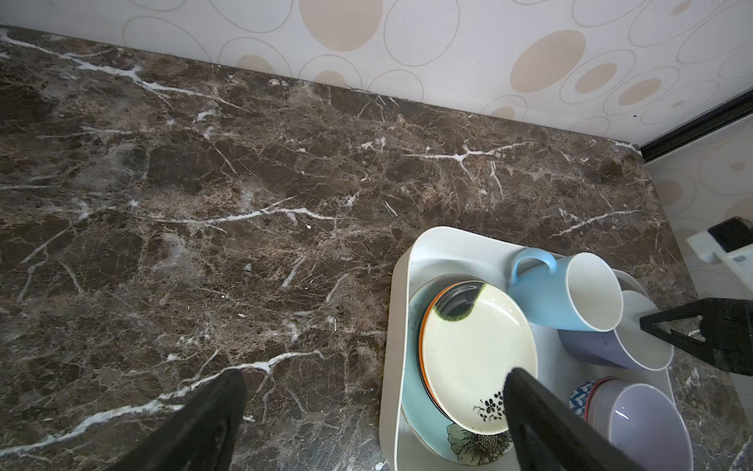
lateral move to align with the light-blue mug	right by 21.3 cm
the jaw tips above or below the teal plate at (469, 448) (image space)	above
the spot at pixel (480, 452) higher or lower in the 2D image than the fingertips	lower
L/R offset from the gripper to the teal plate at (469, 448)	right by 11.0 cm
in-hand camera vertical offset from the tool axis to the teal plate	down by 24.4 cm
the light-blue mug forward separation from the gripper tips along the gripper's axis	16.6 cm
